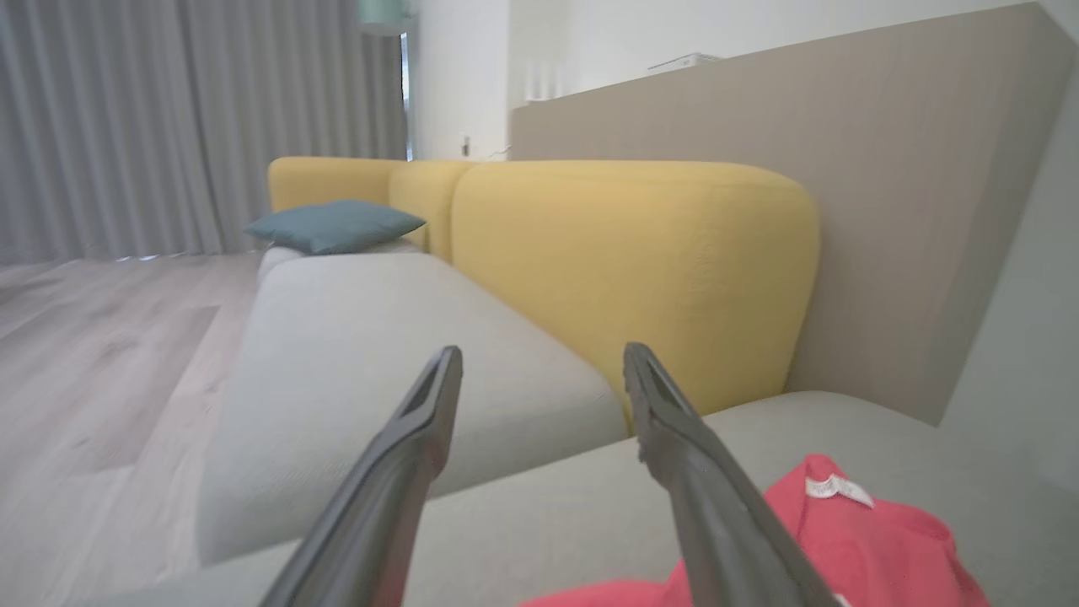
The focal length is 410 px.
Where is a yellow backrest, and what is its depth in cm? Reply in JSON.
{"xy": [653, 254], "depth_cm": 61.1}
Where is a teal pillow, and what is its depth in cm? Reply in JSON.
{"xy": [342, 226], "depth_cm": 143.6}
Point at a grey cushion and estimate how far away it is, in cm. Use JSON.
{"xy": [357, 314], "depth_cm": 80.5}
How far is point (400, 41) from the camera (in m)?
3.052
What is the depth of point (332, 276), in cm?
107.5
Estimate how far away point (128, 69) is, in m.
2.373
